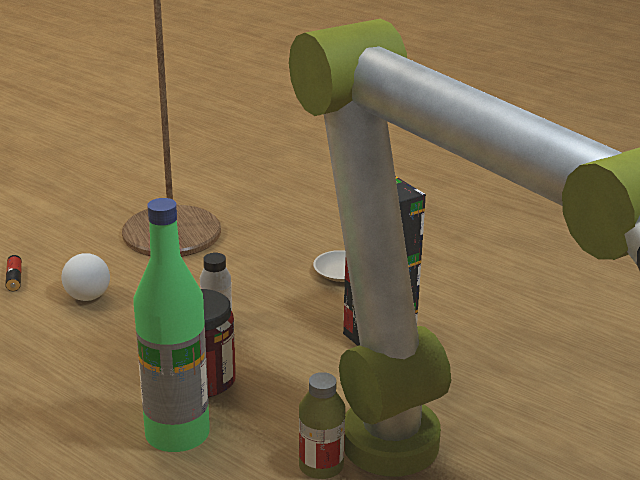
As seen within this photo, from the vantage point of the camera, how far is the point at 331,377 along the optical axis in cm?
115.4

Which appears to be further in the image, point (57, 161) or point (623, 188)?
point (57, 161)

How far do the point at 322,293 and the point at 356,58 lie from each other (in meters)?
0.531

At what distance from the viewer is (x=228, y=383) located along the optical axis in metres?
1.313

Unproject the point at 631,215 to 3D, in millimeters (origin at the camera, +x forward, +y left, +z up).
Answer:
(873, -257, 20)

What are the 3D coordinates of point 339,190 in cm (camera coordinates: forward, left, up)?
(112.0, -2.1, 5.2)

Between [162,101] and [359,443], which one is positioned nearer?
[359,443]

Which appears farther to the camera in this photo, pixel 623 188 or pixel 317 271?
pixel 317 271

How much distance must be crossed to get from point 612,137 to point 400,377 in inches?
41.82

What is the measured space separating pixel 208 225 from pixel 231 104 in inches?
21.31

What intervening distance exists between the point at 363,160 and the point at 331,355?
37.8 centimetres

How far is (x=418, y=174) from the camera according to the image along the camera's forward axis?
1.873 meters

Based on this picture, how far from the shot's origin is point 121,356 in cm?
138.3

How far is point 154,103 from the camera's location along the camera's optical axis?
2.148 meters

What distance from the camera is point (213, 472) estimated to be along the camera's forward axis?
119.1 cm

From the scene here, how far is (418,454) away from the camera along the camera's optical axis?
3.860 feet

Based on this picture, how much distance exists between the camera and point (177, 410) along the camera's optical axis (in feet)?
3.910
